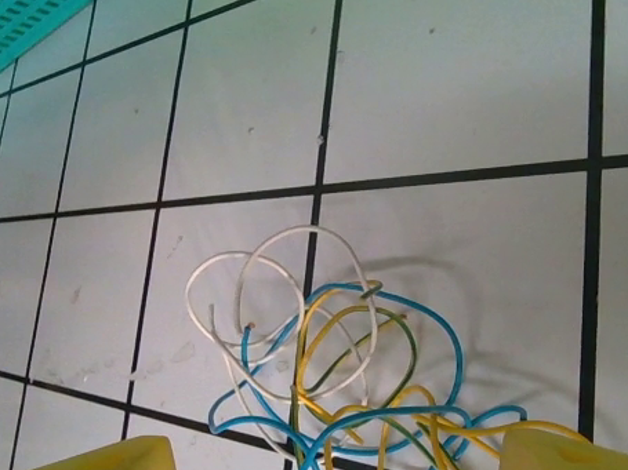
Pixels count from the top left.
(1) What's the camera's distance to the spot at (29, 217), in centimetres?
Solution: Estimated at 35.5 centimetres.
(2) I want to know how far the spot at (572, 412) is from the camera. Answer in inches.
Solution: It's about 5.7 inches away.
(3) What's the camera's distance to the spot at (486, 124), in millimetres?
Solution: Maybe 181 millimetres.
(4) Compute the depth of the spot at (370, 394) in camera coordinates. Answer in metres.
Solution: The camera is 0.183 metres from the spot at (370, 394).
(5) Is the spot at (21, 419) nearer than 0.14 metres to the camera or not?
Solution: nope
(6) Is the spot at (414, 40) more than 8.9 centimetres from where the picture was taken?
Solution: yep
